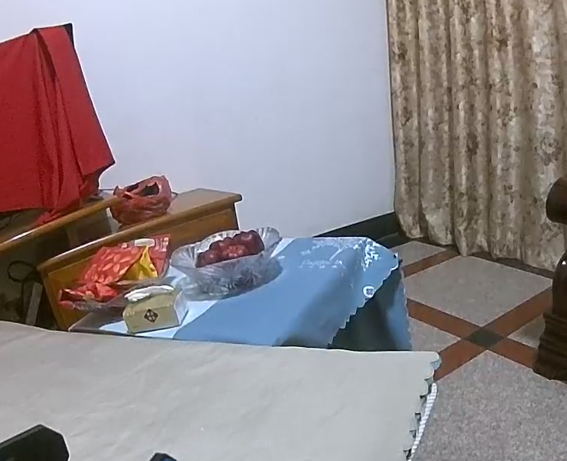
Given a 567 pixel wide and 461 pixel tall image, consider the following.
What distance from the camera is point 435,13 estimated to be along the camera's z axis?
227.7 centimetres

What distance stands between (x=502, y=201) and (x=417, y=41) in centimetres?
103.9

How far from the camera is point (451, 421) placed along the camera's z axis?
115.5 centimetres

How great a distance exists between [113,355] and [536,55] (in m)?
2.078

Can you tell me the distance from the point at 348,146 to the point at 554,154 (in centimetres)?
112.9

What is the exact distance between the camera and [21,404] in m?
0.726

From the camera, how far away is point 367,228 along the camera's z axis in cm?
276.8

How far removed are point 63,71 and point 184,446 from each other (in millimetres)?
1464

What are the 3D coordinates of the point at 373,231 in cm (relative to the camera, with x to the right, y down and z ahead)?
(54.1, 0.1, 278.6)

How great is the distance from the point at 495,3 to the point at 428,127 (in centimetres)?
82.8

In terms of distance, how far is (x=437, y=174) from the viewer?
2526 mm

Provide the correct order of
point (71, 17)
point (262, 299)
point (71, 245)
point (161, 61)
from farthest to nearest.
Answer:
point (161, 61) > point (71, 17) > point (71, 245) > point (262, 299)

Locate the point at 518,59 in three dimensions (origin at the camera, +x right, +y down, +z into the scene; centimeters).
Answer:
(106.0, -87.9, 193.8)

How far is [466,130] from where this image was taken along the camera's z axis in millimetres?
2267

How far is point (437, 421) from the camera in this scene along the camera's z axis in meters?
1.168

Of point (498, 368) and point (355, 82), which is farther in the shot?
point (355, 82)

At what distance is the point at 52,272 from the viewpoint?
1.509 metres

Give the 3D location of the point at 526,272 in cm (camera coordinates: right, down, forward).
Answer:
(117.0, 17.0, 204.2)

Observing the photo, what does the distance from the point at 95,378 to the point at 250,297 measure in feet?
1.223

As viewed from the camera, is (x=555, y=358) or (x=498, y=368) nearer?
(x=555, y=358)

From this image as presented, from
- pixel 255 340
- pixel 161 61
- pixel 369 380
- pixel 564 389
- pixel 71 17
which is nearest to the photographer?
pixel 369 380

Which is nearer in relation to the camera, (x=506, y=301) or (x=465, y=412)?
(x=465, y=412)

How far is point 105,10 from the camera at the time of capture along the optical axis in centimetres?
182.5
